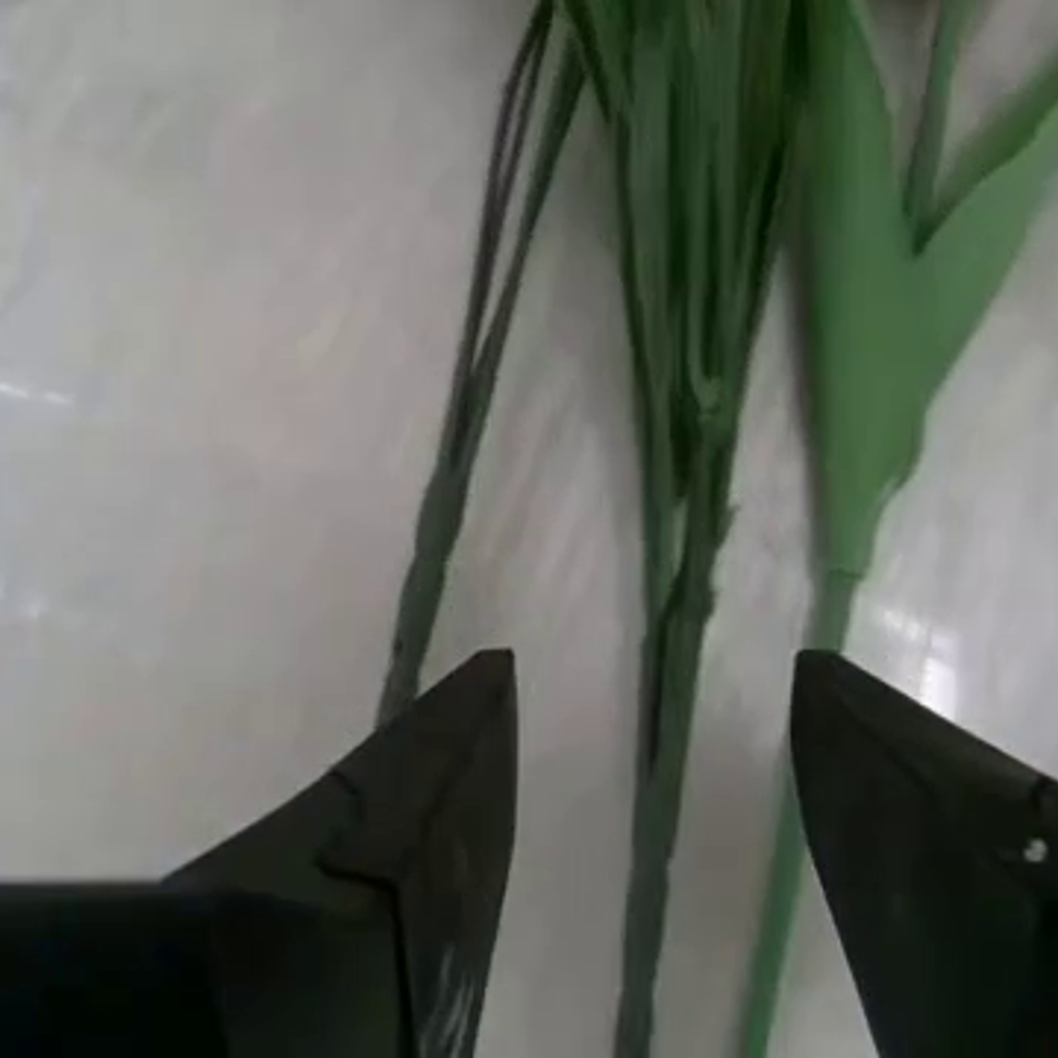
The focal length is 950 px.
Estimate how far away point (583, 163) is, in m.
0.18
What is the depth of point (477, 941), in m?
0.08
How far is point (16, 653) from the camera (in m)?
0.16
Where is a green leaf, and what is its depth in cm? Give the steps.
Position in the image: (1015, 157)
Endpoints: (968, 149), (1045, 191)
Size in the image = sqrt((1045 - 968)^2 + (191 - 149)^2) = 88 px
Actual size: about 1.5 cm
Depth = focal length * actual size / size in the image = 950 * 1.5 / 88 = 16.2 cm
